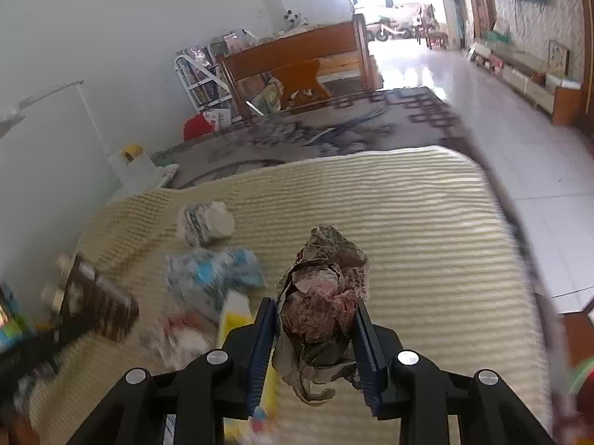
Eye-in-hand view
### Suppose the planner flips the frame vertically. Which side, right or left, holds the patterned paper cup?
left

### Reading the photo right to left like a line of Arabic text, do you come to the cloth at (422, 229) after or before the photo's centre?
before

